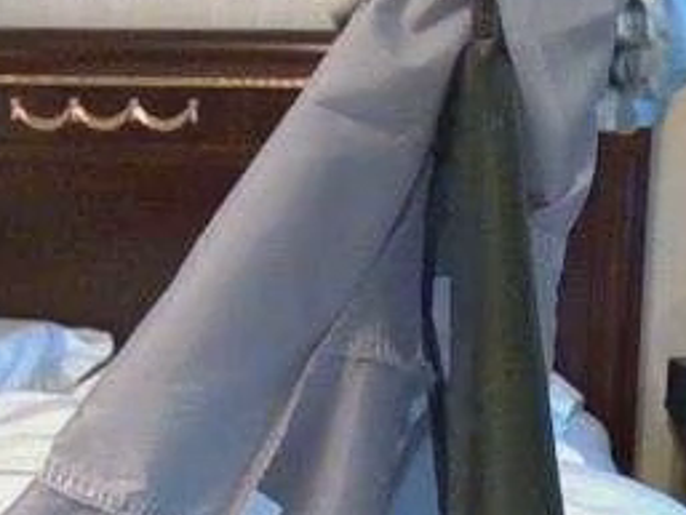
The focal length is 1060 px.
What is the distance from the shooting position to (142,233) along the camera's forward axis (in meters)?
1.94

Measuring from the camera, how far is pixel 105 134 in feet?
6.36

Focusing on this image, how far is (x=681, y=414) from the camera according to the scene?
5.302ft

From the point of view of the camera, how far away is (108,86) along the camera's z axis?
1.93 m

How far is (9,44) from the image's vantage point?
195.1 cm

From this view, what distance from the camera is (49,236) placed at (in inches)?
77.89

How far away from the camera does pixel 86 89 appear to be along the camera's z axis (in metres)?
1.94

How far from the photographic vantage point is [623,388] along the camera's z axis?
5.953 ft
